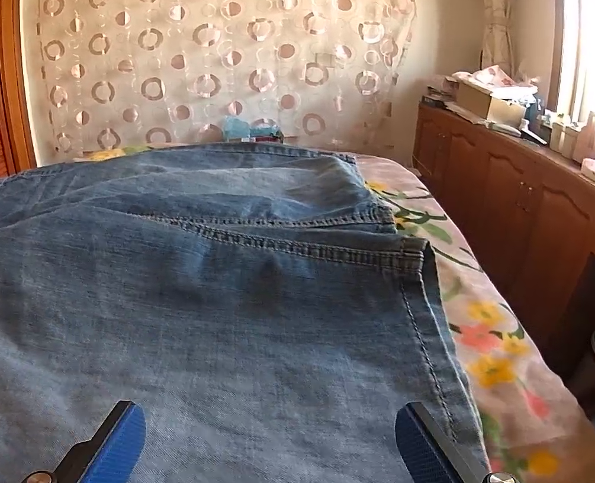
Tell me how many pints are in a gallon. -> There are 8 pints in a gallon.
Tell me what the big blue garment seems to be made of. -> It seems to be made of denim.
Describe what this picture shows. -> A pair of blue jeans is spread over a flower-patterned bed between two gripper fingers, with a patterned curtain behind and a brown cabinet by a window on the right.
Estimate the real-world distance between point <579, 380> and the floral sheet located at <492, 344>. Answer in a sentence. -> The vector from point <579, 380> to the floral sheet located at <492, 344> has a length of 82.6 centimeters.
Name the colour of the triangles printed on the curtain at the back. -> They're circles and rings, in pinkish brown.
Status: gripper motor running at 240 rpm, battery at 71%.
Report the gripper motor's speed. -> The gripper motor is running at 240 rpm.
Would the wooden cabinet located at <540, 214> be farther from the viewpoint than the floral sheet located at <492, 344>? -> Yes
